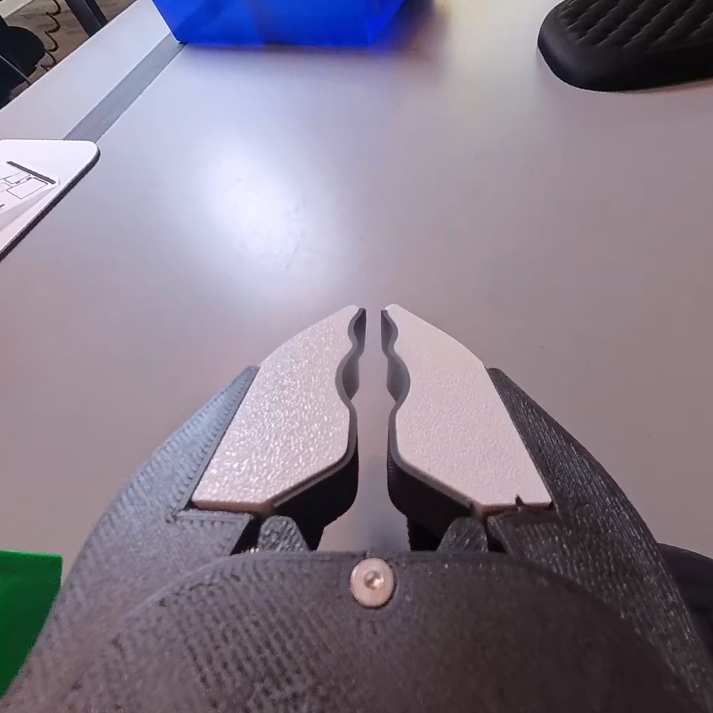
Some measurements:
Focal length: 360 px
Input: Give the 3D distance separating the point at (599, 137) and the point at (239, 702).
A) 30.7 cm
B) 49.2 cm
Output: A
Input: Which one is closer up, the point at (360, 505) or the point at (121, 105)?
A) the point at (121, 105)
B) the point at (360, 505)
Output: B
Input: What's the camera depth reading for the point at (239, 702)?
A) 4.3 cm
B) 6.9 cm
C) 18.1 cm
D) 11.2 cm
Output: A
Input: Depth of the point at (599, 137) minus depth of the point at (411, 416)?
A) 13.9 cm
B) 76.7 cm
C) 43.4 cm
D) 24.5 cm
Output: A
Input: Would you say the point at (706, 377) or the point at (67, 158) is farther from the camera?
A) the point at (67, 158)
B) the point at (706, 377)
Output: A
